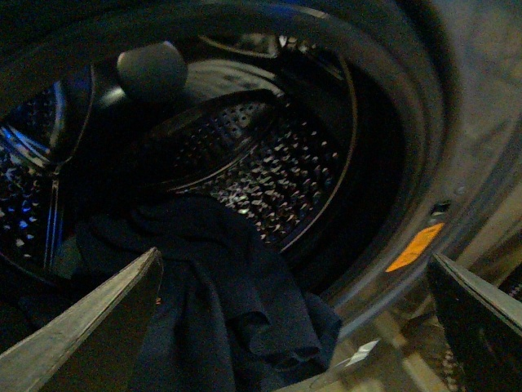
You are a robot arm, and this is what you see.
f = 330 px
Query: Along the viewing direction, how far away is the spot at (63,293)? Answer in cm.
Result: 31.6 cm
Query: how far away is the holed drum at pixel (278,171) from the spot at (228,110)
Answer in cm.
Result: 15.8 cm
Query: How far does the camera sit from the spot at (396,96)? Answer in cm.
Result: 20.4 cm
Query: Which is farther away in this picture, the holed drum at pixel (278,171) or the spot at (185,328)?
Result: The holed drum at pixel (278,171)
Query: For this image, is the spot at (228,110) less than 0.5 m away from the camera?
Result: No
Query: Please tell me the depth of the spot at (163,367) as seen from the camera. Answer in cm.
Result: 28.5 cm
